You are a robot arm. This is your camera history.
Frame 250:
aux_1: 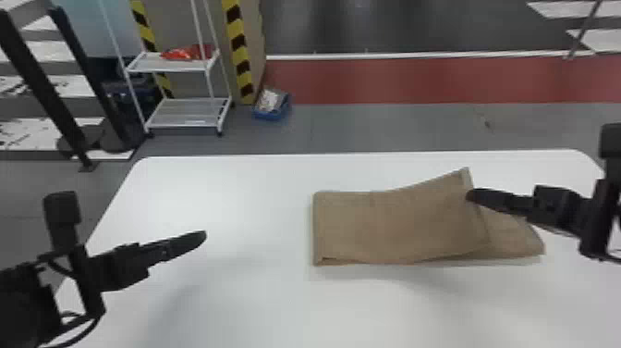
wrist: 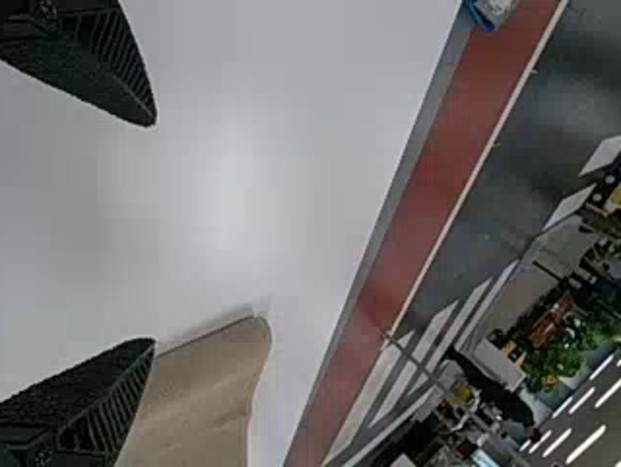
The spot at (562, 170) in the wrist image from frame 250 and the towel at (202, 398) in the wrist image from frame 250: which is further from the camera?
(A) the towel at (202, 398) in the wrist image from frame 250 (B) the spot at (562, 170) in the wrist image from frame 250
(B)
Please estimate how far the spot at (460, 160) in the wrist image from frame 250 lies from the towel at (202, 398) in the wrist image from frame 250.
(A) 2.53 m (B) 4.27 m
(A)
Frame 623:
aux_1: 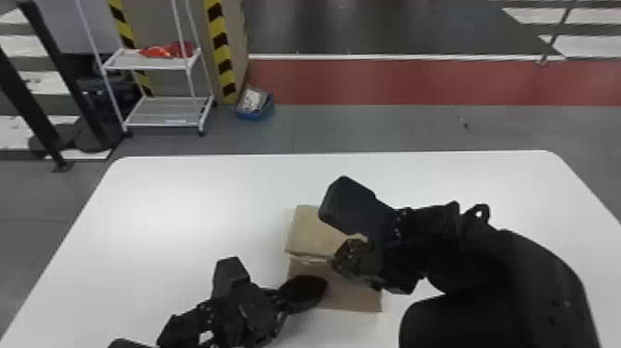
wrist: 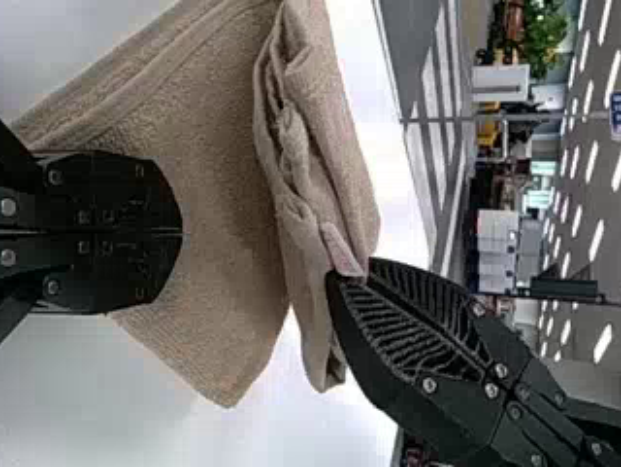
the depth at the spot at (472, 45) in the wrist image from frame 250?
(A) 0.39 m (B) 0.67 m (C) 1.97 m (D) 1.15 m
(C)
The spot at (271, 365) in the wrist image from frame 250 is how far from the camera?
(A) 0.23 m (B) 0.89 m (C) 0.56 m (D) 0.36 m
(C)
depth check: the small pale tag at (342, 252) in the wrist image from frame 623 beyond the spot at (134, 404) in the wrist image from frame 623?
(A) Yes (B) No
(B)
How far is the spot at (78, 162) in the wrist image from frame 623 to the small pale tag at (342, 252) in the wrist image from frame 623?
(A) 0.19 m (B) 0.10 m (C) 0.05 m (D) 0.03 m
(B)
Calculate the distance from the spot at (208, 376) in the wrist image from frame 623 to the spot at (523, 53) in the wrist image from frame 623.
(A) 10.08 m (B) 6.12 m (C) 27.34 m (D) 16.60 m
(A)
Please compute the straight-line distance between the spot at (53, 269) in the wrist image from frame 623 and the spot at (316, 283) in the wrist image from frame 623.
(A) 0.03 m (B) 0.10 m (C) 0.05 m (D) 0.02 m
(B)
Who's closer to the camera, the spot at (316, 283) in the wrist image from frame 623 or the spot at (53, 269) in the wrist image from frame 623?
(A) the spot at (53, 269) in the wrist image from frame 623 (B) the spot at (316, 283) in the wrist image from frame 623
(A)
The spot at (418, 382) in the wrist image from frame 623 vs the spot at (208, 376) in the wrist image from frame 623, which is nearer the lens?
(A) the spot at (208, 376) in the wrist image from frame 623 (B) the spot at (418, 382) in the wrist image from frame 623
(B)
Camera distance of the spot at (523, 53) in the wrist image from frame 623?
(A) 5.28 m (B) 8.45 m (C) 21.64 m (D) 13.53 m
(B)
